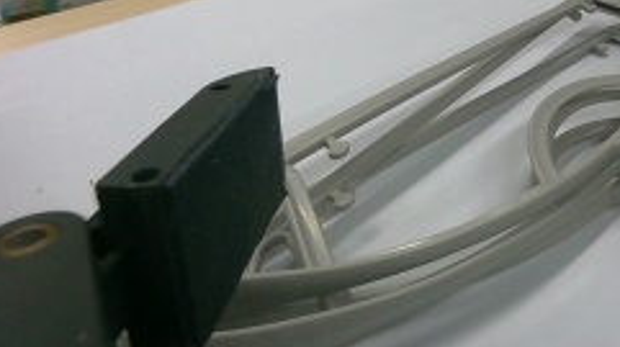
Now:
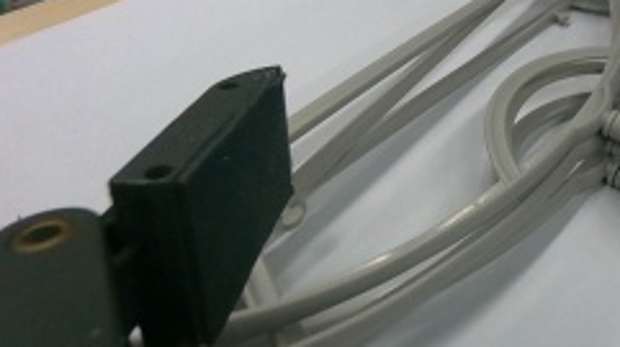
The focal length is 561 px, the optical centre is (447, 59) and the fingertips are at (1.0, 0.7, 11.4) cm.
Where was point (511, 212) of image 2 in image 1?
[549, 214]
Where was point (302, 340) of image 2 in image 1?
[349, 304]
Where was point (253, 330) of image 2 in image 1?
[307, 290]
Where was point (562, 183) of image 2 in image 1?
[596, 196]
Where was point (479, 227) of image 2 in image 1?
[520, 223]
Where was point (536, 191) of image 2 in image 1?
[574, 198]
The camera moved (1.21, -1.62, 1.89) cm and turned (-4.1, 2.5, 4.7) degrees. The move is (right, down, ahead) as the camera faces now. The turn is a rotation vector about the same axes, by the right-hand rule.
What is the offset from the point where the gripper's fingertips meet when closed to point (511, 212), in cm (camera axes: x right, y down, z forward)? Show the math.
In image 1: (549, 214)
Lens distortion: small
Corrected for the turn = (549, 214) rotated by (4.1, -2.5, -4.7) degrees = (533, 163)
Parallax in y = 163 - 212 = -49 px
Pixels from centre = 163 - 59 = 104 px
Depth = (focal length * move down - pixels from centre * move ahead) / parallax = (561 * (-1.62) - 104 * 1.89) / (-49) = (-908.82 - 196.56) / (-49) = -1105.38 / (-49) = 22.6 cm
Right of the camera = (x - centre x) * depth / focal length = (511 - 447) * 22.6 / 561 = 2.6 cm
Down from the camera = (y - centre y) * depth / focal length = (212 - 59) * 22.6 / 561 = 6.2 cm
Offset = (right, down, depth) - fingertips = (2.6, 6.2, 22.6) - (1.0, 0.7, 11.4) = (1.6, 5.5, 11.2) cm
Between the fingers? no
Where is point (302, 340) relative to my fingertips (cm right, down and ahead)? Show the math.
In image 1: (349, 304)
Lens distortion: small
Corrected for the turn = (349, 304) rotated by (4.1, -2.5, -4.7) degrees = (345, 267)
Parallax in y = 267 - 340 = -73 px
Pixels from centre = 267 - 59 = 208 px
Depth = (focal length * move down - pixels from centre * move ahead) / parallax = (561 * (-1.62) - 208 * 1.89) / (-73) = (-908.82 - 393.12) / (-73) = -1301.94 / (-73) = 17.8 cm
Right of the camera = (x - centre x) * depth / focal length = (302 - 447) * 17.8 / 561 = -4.6 cm
Down from the camera = (y - centre y) * depth / focal length = (340 - 59) * 17.8 / 561 = 8.9 cm
Offset = (right, down, depth) - fingertips = (-4.6, 8.9, 17.8) - (1.0, 0.7, 11.4) = (-5.6, 8.2, 6.4) cm
Between the fingers? no
